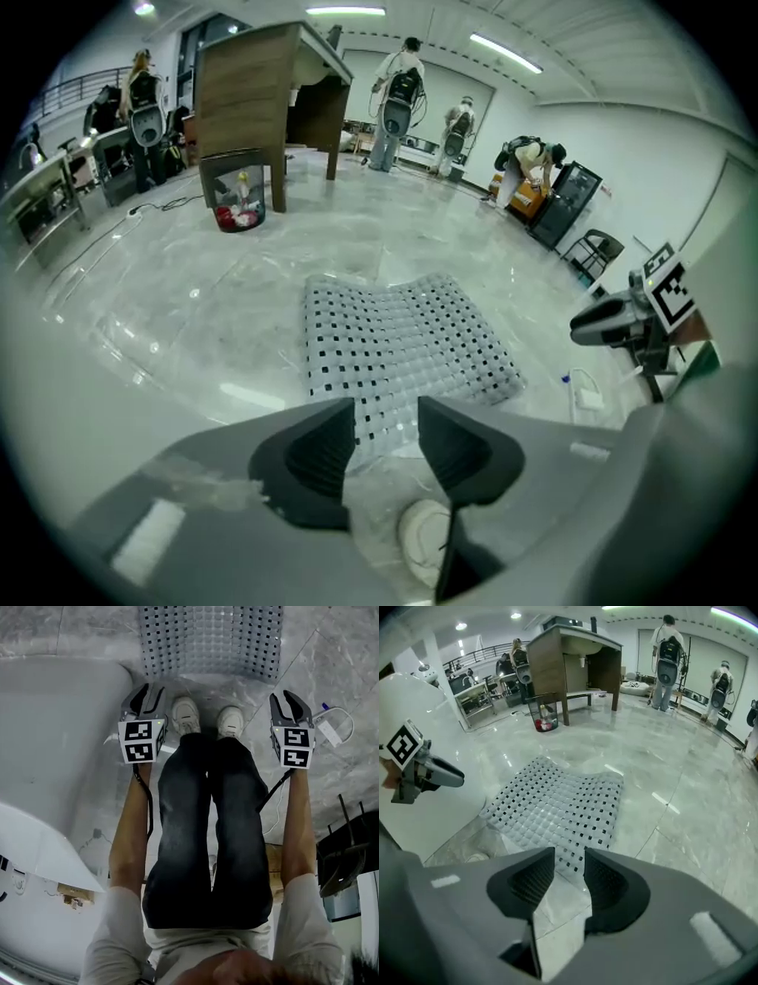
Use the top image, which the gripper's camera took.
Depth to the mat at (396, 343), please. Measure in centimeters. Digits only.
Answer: 36.2
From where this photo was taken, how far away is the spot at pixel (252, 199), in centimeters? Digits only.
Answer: 49.5
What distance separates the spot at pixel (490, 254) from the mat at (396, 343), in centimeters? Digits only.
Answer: 78.6
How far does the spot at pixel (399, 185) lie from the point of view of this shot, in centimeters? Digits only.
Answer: 145.1
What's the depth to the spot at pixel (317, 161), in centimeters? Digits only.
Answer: 171.7
